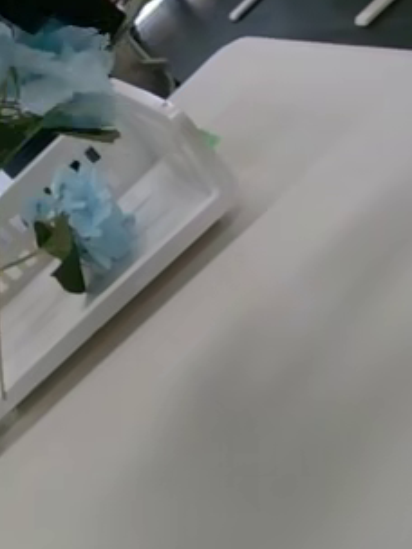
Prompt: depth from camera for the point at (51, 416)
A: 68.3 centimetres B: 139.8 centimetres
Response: A: 68.3 centimetres

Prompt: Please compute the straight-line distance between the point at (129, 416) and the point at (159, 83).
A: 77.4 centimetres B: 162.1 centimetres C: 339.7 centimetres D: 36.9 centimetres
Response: B: 162.1 centimetres

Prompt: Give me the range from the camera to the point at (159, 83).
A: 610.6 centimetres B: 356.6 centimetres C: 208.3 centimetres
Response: C: 208.3 centimetres

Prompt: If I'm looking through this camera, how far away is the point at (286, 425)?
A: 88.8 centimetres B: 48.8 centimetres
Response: B: 48.8 centimetres

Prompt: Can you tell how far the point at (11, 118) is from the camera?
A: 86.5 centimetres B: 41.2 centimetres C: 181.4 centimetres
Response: B: 41.2 centimetres

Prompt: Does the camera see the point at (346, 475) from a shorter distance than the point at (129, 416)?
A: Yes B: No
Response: A: Yes

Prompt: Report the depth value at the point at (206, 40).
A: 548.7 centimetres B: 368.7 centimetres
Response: B: 368.7 centimetres

